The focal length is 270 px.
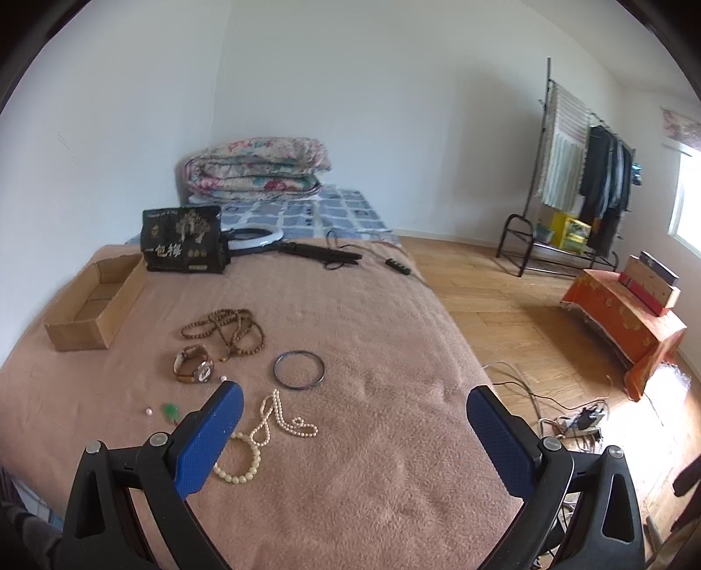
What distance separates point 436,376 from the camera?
359mm

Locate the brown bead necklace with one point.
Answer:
(228, 329)

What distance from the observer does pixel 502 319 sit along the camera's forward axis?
112.5 centimetres

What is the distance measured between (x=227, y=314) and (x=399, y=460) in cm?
35.3

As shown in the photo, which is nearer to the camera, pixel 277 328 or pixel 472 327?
pixel 277 328

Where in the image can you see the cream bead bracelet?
[243,472]

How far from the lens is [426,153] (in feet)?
5.490

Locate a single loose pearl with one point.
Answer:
(149, 411)

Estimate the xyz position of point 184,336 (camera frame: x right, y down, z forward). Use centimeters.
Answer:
(-26.0, 7.6, 36.1)

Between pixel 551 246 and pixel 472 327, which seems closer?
pixel 472 327

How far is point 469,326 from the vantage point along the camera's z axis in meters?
1.058

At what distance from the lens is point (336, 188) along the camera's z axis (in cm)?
173.1

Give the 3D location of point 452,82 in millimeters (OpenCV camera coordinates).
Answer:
(710, -1445, 1408)

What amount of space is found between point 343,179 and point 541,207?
1.578m

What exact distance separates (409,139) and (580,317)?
160.5cm

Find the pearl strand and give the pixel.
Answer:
[280,419]

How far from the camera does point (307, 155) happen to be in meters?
1.153

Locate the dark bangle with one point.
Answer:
[299,369]

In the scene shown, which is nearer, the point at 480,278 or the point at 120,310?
the point at 120,310

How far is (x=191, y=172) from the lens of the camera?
108.9 centimetres

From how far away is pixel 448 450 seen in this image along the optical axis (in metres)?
0.254

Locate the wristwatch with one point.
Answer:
(195,365)

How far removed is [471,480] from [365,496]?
4.76 inches
